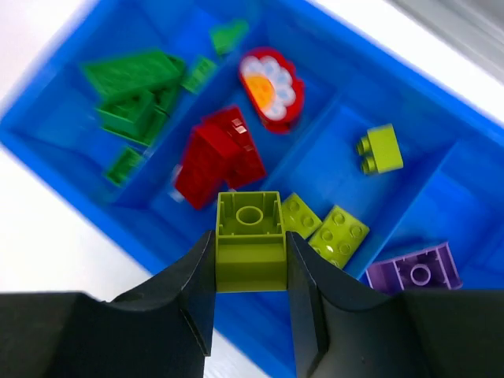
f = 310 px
Input: If this image were mirrored top-to-bottom, would the yellow-green brick located at 379,150 then be to the right or left of the green lego located at 250,252?
Output: right
Input: If the purple brick located at 429,267 had been mistakenly moved to exactly where the red lego located at 273,88 is, which way would it need to go back in the image, left or right?
Output: right
Input: If something is placed just left of the purple brick located at 429,267 in the picture, is it on the side of the purple brick located at 429,267 that faces the red lego located at 273,88?
Output: yes
Input: Moving sideways, through which edge could the yellow-green brick located at 379,150 leave the frame only after the longer trip: right or left?
Output: left
